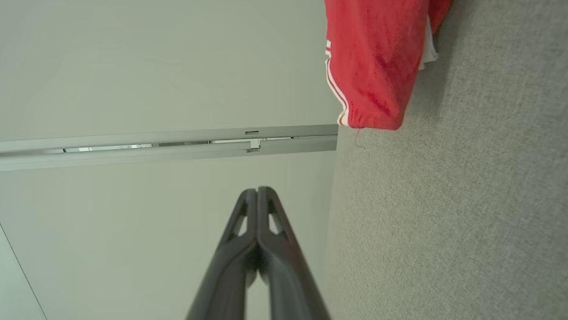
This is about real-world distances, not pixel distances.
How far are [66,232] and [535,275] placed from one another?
649mm

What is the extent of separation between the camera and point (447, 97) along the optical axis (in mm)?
181

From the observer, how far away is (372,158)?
277mm

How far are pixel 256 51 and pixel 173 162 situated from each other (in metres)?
0.230

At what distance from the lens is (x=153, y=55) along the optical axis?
41.2 centimetres

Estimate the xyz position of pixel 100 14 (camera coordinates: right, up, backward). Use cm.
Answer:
(-24.4, 19.6, -37.6)

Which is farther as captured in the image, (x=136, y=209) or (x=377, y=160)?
(x=136, y=209)

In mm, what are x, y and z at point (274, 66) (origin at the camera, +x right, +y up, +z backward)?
(-17, 155, -507)

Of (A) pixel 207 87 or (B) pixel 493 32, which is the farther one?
(A) pixel 207 87

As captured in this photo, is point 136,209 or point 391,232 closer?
point 391,232

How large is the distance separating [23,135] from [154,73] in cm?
23.3

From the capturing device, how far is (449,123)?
181 mm

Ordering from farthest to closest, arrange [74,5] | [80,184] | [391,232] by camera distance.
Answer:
[80,184] > [74,5] > [391,232]

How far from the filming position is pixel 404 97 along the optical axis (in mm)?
188

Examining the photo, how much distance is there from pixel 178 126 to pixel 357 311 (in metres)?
0.364

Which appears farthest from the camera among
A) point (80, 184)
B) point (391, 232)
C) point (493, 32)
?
point (80, 184)

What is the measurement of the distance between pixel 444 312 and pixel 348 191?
0.163 metres

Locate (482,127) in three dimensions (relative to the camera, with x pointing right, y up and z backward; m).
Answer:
(0.098, 0.016, -0.160)

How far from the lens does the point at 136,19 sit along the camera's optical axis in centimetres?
39.1

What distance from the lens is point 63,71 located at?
392mm

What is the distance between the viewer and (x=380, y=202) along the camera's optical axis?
26.7cm

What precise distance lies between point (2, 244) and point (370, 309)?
2.219 ft

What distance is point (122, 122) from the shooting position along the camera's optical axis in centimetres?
43.7
